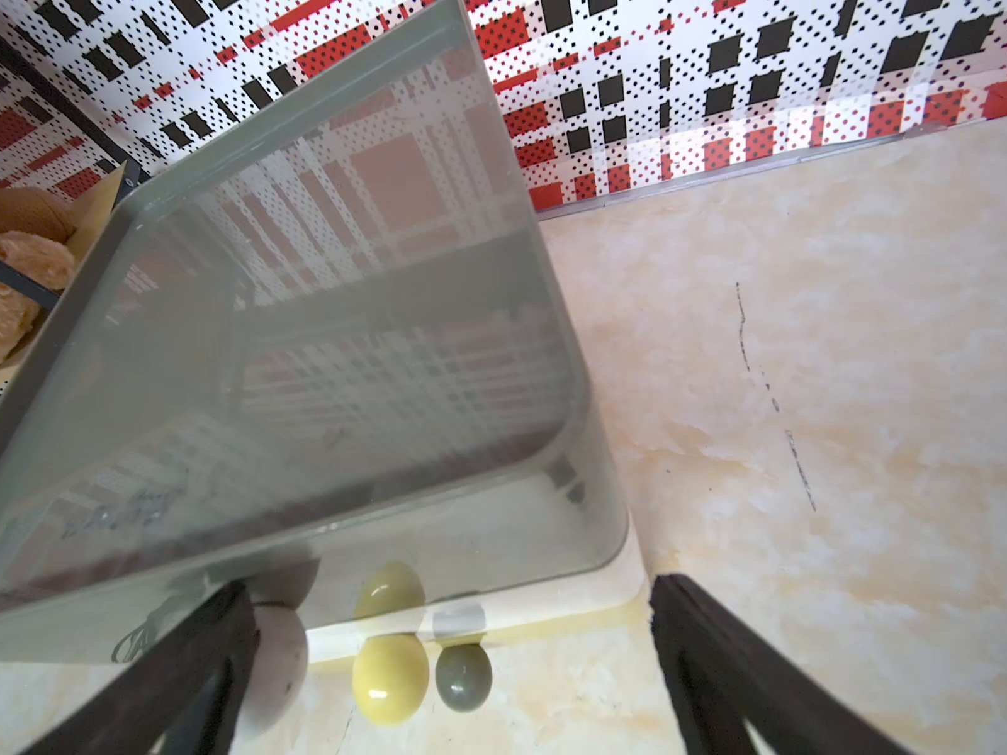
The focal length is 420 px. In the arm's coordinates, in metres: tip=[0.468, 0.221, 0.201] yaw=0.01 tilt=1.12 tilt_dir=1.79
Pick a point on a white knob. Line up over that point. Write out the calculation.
White knob: pixel (280, 660)
Spot straight below the gripper: (586, 660)
Gap right in the image ≈ -0.037 m
Gap up in the image ≈ -0.009 m
Image right, in the arm's axes = (cos(yaw), sin(yaw)) = (cos(0.01), sin(0.01)) = (1.000, 0.010)
Image up, in the arm's axes = (-sin(yaw), cos(yaw)) = (-0.010, 1.000)
Move = gap right × image right + gap up × image up = -0.037 × (1.000, 0.010) + (-0.009) × (-0.010, 1.000) = (-0.037, -0.009) m
Target = tip + move = (0.468, 0.221) + (-0.037, -0.009) = (0.431, 0.212) m
Distance to move = √((-0.037)² + (-0.009)²) = 0.038 m
Already lined up (within 0.02 m)? 0.038 ≥ 0.02, so no
